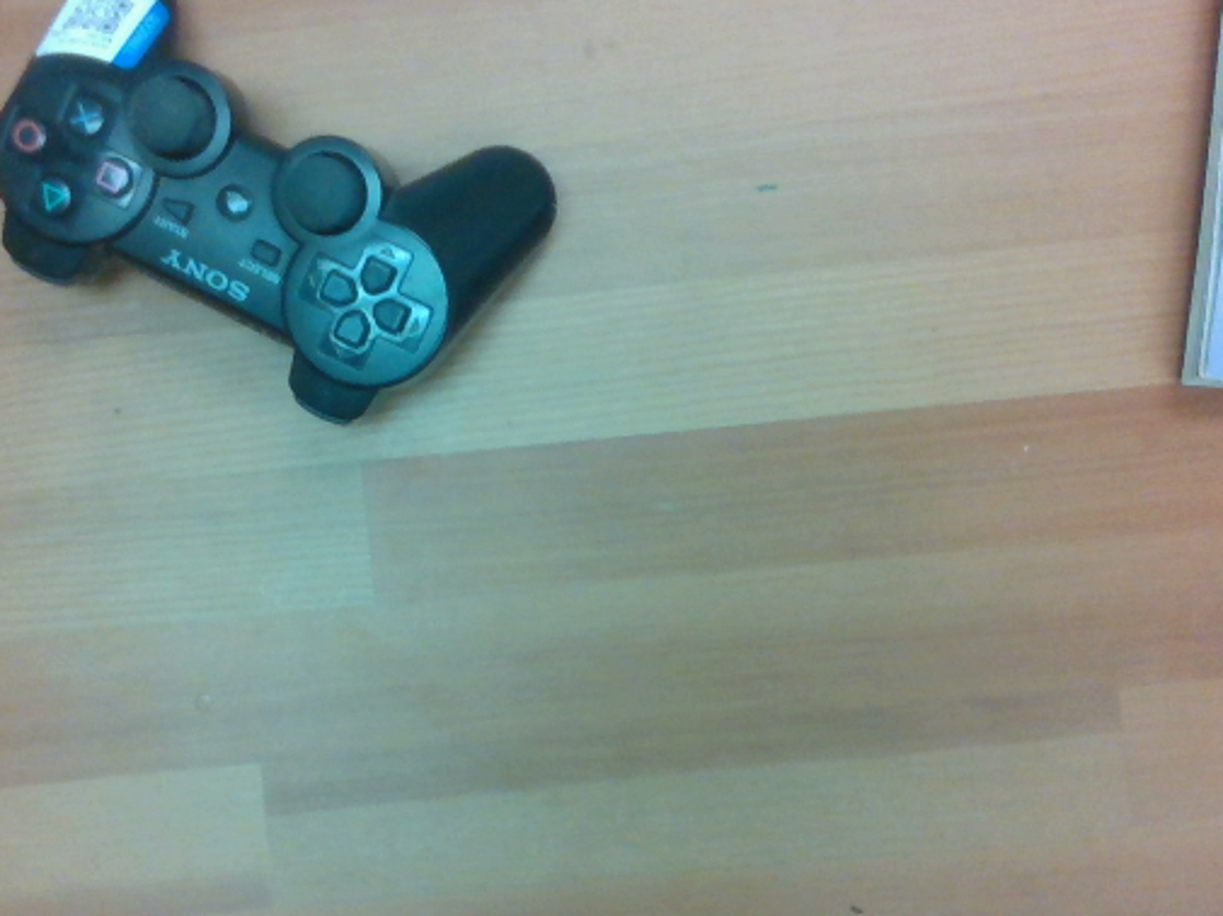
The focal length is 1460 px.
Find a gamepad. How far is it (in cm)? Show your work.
Position in the image: (129, 156)
Edge pixels: (21, 83), (475, 311)
Size in pixels = √((475 - 21)² + (311 - 83)²) = 508 px
Real size ≈ 13.8 cm
Depth = focal length × real size / size in pixels = 1460 × 13.8 / 508 = 39.7 cm
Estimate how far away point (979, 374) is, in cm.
43.8
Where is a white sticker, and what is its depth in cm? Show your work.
Position in the image: (107, 23)
Edge pixels: (59, 14), (160, 29)
Size in pixels = √((160 - 59)² + (29 - 14)²) = 102 px
Real size ≈ 2.8 cm
Depth = focal length × real size / size in pixels = 1460 × 2.8 / 102 = 40.1 cm
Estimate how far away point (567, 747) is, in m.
0.44
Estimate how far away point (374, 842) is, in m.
0.44
